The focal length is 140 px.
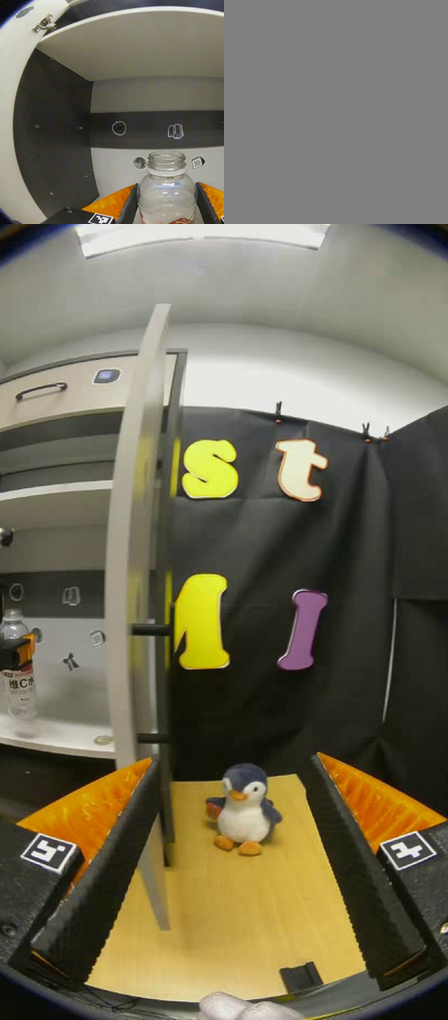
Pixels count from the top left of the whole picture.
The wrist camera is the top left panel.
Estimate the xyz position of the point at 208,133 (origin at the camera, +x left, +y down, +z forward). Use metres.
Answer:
(-0.249, 0.063, 0.293)

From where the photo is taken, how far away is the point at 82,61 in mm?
290

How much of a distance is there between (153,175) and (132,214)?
0.165 ft

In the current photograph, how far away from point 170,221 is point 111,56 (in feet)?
1.005

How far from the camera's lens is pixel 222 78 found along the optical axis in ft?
0.958

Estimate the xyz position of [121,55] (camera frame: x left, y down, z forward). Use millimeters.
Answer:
(-8, -129, 262)

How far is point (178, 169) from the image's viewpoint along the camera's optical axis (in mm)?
95

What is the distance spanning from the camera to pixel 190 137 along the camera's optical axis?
0.310 m

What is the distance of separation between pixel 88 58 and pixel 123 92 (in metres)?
0.158

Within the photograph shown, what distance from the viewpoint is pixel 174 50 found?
22.1 cm

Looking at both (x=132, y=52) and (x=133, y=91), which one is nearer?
(x=132, y=52)

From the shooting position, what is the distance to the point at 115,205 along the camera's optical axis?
0.094 metres

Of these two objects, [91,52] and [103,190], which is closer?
[91,52]

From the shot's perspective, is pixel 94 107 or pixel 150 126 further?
pixel 94 107

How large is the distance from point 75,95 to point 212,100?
1.206 ft

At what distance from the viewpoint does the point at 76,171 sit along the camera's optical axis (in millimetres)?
323

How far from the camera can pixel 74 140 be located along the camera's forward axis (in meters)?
0.341
